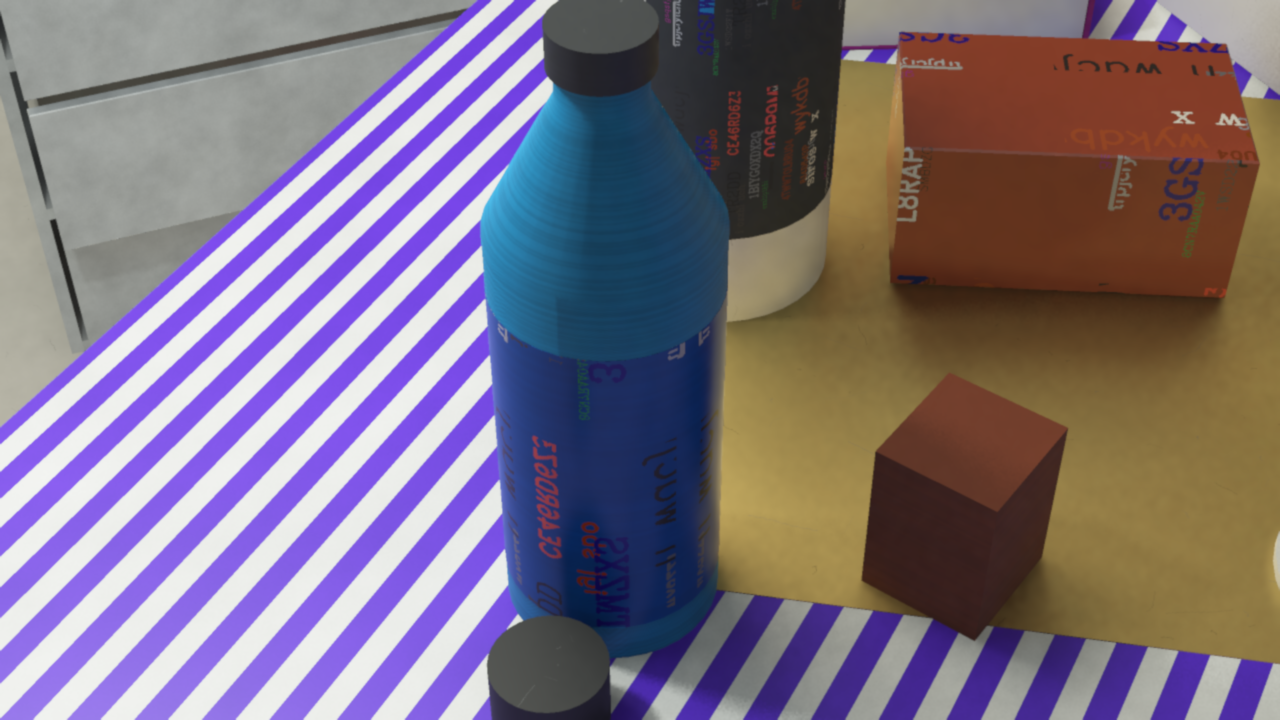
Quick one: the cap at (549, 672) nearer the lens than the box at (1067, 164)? yes
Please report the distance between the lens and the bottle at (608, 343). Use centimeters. 51.5cm
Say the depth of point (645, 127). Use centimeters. 49.8cm
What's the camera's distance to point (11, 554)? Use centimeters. 64.0cm
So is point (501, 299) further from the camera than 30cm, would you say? yes
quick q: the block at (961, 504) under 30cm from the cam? no
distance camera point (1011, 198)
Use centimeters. 70.9cm
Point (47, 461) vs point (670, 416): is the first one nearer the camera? no
